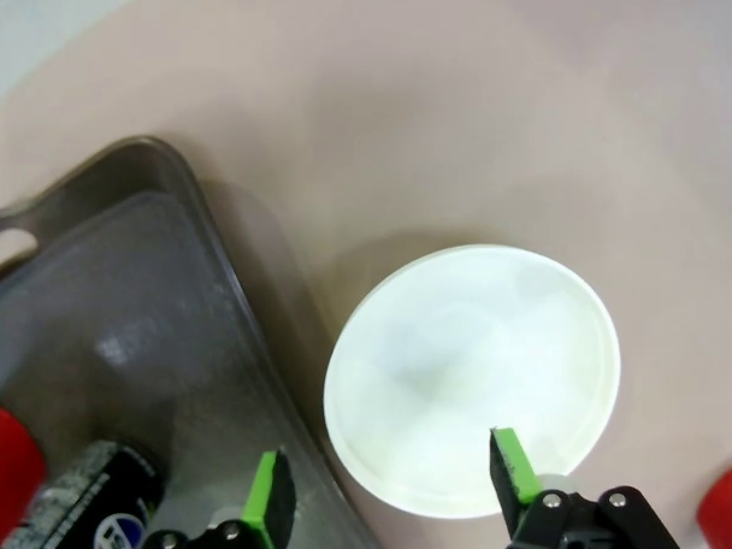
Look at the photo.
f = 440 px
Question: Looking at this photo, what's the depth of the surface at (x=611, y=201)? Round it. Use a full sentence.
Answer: Measured from the camera, the surface at (x=611, y=201) is 18cm away.

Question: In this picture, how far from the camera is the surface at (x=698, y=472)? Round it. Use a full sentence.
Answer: The distance from the camera to the surface at (x=698, y=472) is 22cm.

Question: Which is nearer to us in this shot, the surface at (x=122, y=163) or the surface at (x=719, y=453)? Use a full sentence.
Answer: Between the surface at (x=122, y=163) and the surface at (x=719, y=453), the one closer to the camera is the surface at (x=122, y=163).

